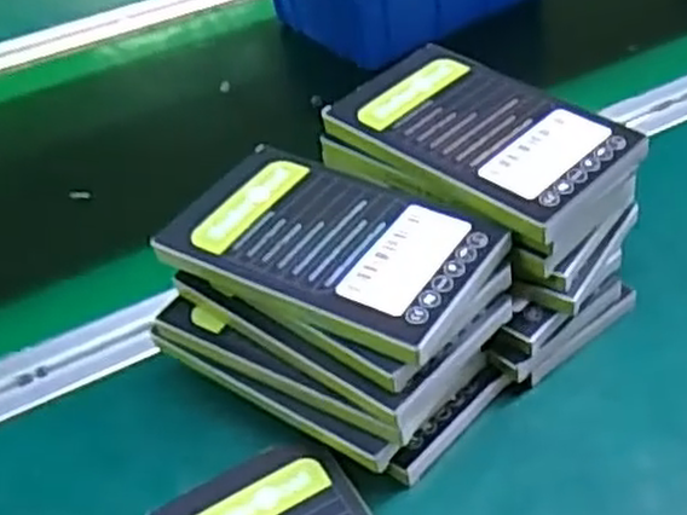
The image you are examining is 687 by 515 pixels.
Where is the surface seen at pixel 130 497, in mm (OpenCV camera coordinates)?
(-91, 105, 397)

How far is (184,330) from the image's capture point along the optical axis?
1.339 feet

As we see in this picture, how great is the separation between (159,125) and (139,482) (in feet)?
1.163

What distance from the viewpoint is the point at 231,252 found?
0.379 metres

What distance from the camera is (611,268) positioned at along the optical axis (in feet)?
1.372

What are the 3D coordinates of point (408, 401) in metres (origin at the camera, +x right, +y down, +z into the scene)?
(0.026, 0.057, 0.346)

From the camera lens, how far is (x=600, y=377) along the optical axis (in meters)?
0.409

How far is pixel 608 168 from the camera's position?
1.227 ft

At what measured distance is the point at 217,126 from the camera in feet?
2.298

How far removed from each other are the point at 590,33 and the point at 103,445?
601 millimetres

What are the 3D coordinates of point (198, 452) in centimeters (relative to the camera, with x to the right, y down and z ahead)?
(-6.4, 8.9, 40.7)

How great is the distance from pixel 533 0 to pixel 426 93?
313 millimetres

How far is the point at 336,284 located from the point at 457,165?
0.262 feet

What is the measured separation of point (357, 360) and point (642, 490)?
0.454ft

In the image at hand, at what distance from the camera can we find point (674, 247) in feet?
1.535

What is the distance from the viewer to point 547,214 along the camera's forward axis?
0.355 meters

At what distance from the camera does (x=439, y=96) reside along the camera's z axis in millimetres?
425
